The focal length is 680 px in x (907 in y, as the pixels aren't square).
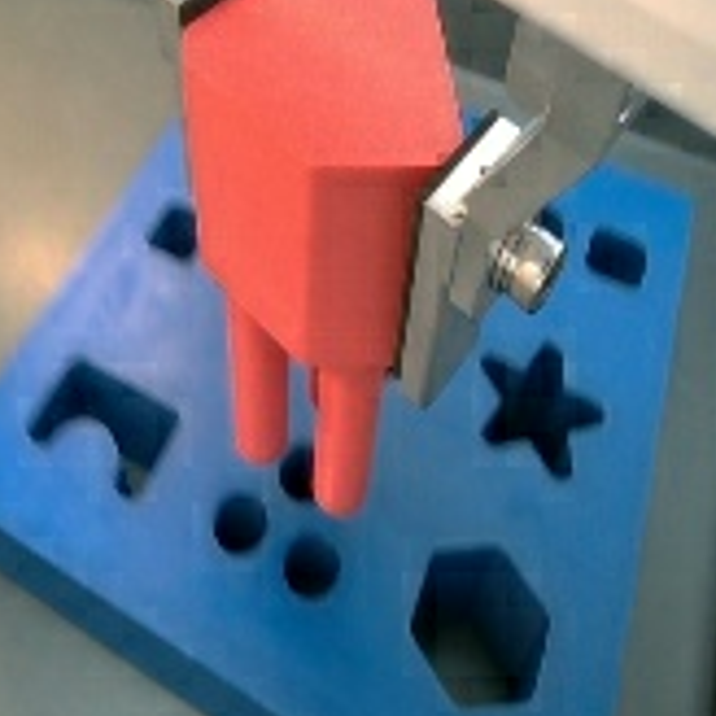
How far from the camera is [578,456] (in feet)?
0.822

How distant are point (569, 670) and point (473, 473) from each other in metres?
0.057

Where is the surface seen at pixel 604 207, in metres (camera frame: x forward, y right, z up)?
(0.313, 0.107, 0.049)

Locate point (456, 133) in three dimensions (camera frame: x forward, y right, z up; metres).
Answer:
(0.119, 0.016, 0.028)

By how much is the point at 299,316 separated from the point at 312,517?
0.111 m

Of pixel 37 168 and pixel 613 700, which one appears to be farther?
pixel 37 168

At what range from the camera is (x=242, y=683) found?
0.203 meters

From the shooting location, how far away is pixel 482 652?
0.849 feet

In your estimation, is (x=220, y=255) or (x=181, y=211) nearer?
(x=220, y=255)

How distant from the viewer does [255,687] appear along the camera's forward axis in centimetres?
20.2

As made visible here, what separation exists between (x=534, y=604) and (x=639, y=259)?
0.441 feet

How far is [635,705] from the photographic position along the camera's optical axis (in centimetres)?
25.8

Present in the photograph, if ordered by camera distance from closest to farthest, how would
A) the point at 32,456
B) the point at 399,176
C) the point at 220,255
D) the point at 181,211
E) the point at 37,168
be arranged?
1. the point at 399,176
2. the point at 220,255
3. the point at 32,456
4. the point at 181,211
5. the point at 37,168

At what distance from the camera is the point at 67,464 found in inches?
9.19

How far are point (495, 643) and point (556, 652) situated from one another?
0.131ft

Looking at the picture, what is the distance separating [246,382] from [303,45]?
0.223ft

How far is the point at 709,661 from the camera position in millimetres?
269

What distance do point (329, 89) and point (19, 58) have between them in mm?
383

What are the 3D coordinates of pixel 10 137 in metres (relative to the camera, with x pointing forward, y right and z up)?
(0.386, -0.205, 0.098)

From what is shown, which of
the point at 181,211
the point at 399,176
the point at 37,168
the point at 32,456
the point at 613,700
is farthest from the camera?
the point at 37,168

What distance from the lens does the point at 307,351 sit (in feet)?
0.441

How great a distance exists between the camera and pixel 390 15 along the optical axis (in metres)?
0.135
